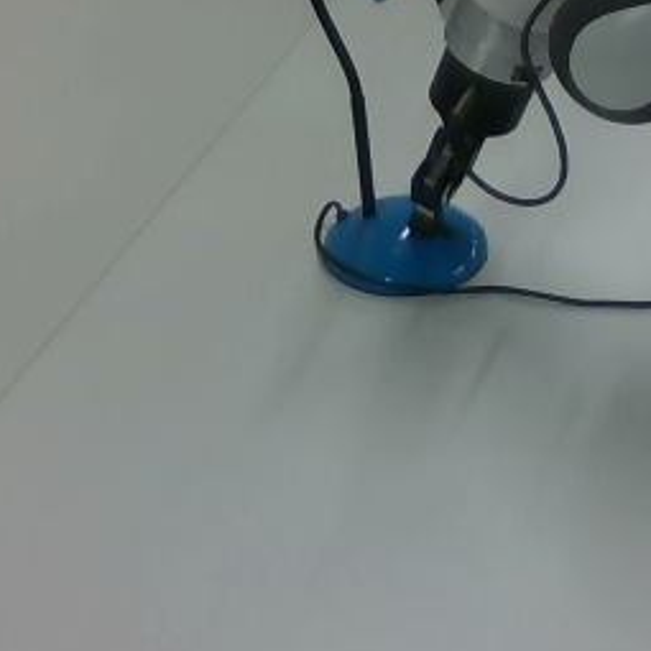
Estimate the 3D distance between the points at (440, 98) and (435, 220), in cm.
12.7
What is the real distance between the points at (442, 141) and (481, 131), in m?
0.031
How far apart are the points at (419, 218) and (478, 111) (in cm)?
13.2
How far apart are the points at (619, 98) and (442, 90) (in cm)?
19.5
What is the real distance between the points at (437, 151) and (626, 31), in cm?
23.7
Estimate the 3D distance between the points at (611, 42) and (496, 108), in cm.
18.0
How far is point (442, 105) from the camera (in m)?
1.157
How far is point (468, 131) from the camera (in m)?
1.156
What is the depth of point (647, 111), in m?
0.993
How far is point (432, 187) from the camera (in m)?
1.169
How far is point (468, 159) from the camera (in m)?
1.191
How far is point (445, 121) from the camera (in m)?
1.160
